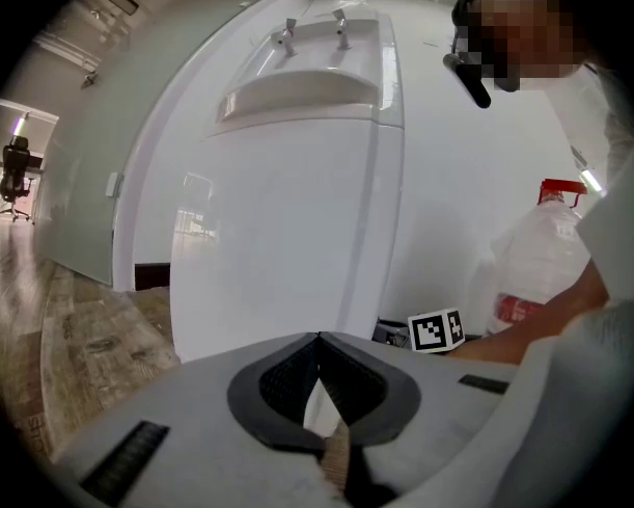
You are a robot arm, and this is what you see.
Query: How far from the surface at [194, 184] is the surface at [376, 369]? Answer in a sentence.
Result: Between the surface at [376, 369] and the surface at [194, 184], the distance is 28.7 cm.
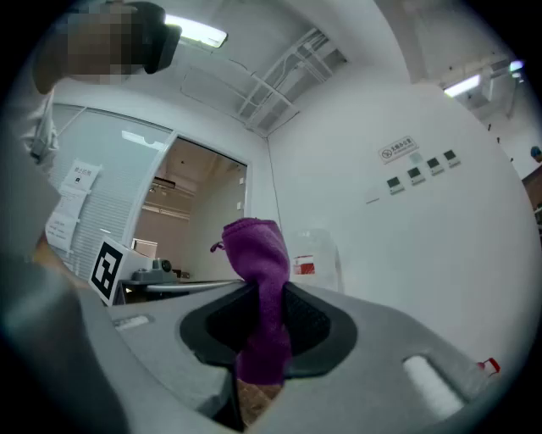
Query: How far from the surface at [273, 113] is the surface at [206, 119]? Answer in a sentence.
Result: Between the surface at [206, 119] and the surface at [273, 113], the distance is 122.1 cm.
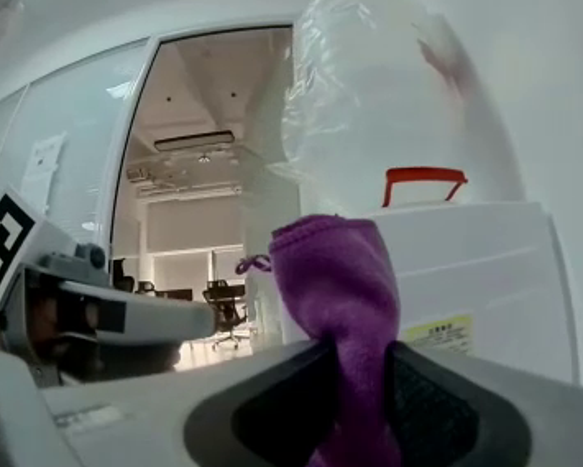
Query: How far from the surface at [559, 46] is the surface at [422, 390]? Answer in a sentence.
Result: Between the surface at [422, 390] and the surface at [559, 46], the distance is 33.4 cm.
